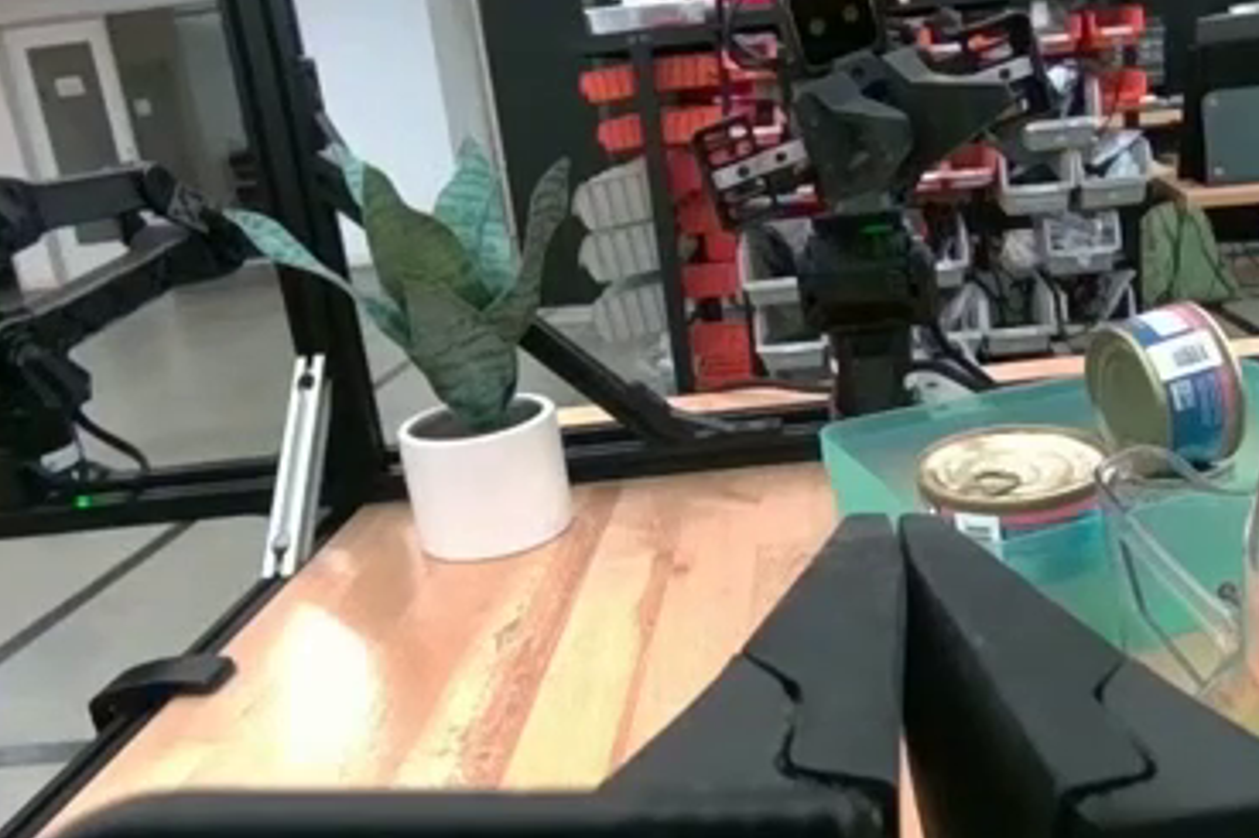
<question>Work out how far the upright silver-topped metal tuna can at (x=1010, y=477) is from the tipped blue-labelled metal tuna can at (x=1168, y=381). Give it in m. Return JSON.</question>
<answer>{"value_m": 0.094}</answer>
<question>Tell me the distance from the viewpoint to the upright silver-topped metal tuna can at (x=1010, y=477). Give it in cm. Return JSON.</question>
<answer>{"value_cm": 46.4}</answer>
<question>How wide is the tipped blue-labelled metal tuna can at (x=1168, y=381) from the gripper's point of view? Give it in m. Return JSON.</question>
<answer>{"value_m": 0.072}</answer>
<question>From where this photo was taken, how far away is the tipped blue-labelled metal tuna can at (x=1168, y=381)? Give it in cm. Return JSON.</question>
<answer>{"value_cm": 49.7}</answer>
